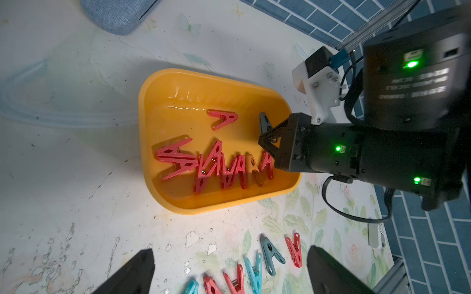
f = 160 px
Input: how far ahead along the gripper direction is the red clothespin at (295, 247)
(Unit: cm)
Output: 15.1 cm ahead.
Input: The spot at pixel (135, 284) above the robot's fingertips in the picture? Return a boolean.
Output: False.
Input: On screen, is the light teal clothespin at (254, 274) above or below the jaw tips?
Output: In the camera image, the light teal clothespin at (254, 274) is below the jaw tips.
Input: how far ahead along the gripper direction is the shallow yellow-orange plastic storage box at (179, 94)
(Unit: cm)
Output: 19.2 cm ahead.
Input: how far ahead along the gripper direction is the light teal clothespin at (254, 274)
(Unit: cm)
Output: 9.3 cm ahead.
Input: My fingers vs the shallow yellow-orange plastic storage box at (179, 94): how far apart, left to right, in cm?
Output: It comes to 7.6 cm left.
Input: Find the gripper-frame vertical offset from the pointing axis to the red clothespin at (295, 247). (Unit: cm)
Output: You'd move 20.8 cm down.
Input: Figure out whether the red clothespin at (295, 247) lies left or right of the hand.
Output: Looks like right.
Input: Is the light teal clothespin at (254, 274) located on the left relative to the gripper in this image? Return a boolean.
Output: false
